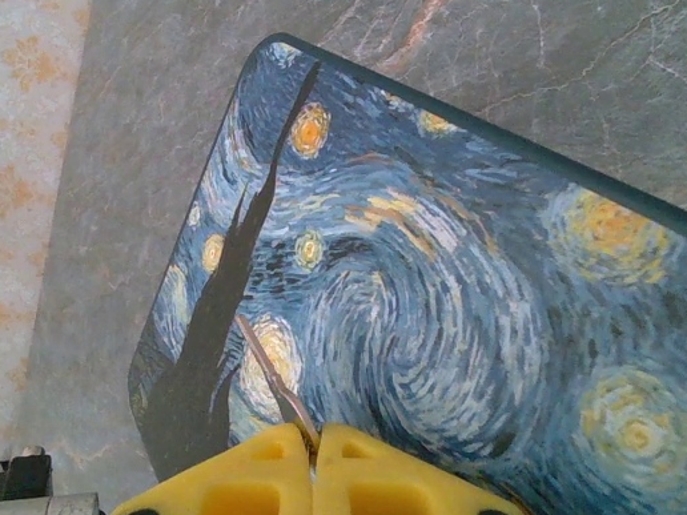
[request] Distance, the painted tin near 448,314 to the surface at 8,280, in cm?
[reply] 62.9
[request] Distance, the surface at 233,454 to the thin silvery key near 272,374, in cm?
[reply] 3.9
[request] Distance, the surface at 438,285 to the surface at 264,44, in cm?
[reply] 8.5
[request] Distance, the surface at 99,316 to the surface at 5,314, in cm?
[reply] 26.7
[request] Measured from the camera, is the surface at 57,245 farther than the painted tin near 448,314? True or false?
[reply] true
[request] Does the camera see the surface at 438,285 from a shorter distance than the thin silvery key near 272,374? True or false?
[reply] true
